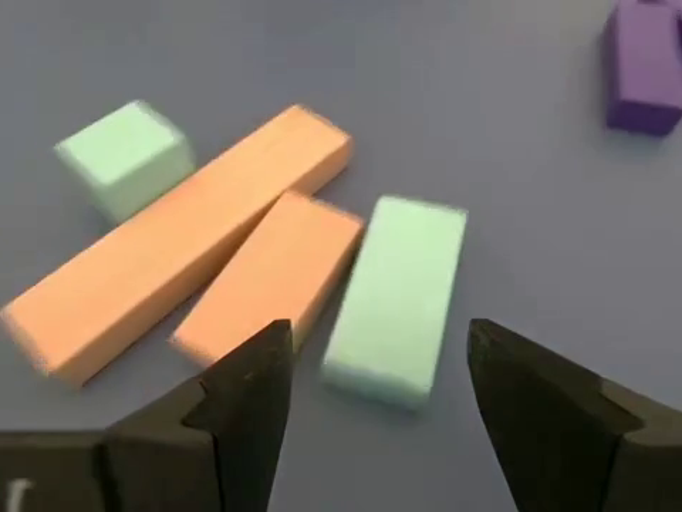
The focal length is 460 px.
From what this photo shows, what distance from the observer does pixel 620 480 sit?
57 mm

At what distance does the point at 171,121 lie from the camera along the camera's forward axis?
19.4 cm

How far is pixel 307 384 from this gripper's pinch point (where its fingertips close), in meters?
0.034

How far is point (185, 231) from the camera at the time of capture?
0.481 ft

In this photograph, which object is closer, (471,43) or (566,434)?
(566,434)

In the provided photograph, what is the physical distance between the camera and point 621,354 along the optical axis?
0.135 m

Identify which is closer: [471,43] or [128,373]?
[128,373]

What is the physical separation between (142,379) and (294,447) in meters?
0.049

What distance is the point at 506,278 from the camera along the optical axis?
150 mm

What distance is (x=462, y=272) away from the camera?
152mm

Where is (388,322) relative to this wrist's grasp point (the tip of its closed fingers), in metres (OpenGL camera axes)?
(0.004, 0.001, -0.018)

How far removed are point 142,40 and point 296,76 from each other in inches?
3.37

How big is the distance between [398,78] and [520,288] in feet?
0.375

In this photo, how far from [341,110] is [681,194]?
13.5 centimetres

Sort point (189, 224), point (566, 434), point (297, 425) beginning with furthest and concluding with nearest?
1. point (189, 224)
2. point (297, 425)
3. point (566, 434)

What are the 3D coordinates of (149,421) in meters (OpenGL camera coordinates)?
(-0.025, -0.022, -0.059)

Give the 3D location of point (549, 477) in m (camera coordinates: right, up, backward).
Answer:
(0.033, -0.035, -0.072)

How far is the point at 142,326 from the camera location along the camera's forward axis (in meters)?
0.138

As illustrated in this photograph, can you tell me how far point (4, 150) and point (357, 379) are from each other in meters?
0.174

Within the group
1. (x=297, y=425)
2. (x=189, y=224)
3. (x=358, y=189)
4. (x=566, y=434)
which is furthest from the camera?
(x=358, y=189)

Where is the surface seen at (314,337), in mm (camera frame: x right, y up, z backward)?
(-8, -25, -140)

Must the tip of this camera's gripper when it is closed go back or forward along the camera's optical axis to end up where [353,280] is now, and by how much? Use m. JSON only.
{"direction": "forward", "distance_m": 0.026}

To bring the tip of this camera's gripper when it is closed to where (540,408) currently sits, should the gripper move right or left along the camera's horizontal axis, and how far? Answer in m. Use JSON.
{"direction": "right", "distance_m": 0.023}

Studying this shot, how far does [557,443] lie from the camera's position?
0.070 meters

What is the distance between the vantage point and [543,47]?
222 millimetres

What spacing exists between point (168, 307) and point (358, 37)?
16.4 cm

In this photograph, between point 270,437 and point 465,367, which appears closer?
point 270,437
